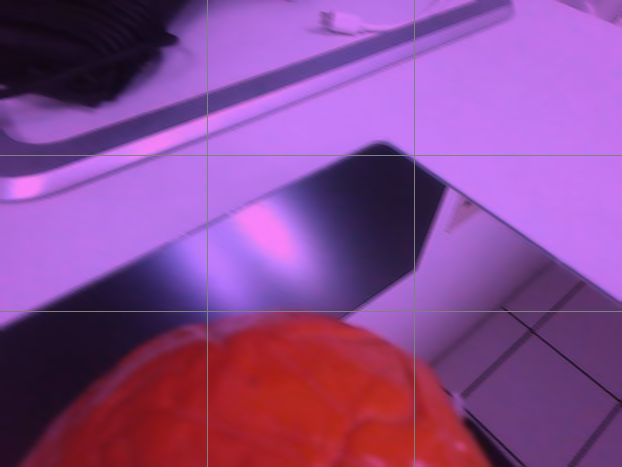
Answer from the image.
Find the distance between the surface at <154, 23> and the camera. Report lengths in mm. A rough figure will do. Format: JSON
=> {"result_mm": 247}
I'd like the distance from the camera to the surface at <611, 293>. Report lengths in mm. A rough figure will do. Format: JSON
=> {"result_mm": 172}
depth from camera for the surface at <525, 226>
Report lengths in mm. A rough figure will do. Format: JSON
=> {"result_mm": 192}
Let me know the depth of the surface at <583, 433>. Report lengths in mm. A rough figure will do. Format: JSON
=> {"result_mm": 136}
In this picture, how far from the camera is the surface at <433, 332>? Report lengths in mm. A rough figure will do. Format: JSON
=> {"result_mm": 155}
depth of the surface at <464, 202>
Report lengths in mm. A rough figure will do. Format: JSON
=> {"result_mm": 197}
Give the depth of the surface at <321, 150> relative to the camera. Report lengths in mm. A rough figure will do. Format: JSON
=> {"result_mm": 219}
